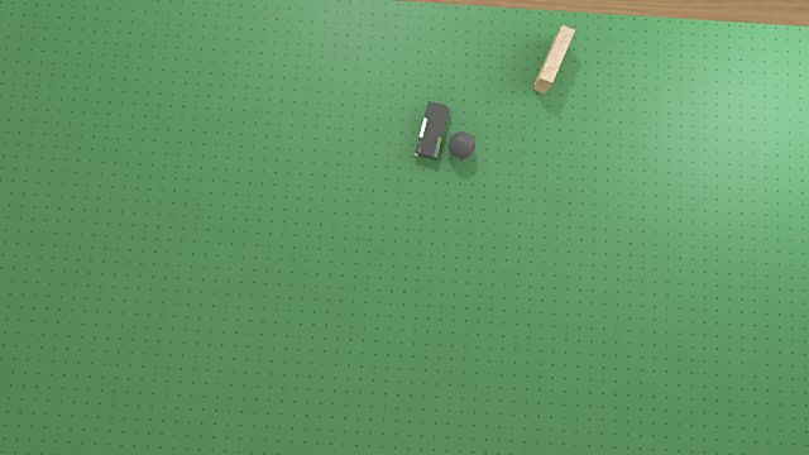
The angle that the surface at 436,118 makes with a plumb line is 90°.
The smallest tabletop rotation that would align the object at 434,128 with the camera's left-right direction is 75°.
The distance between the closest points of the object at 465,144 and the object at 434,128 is 10 millimeters.
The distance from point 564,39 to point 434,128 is 221 millimeters.
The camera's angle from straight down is 7°.
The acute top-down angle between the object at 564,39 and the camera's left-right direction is 66°.
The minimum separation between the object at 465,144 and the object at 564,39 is 121 millimeters.
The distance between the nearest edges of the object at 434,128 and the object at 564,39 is 127 millimeters.
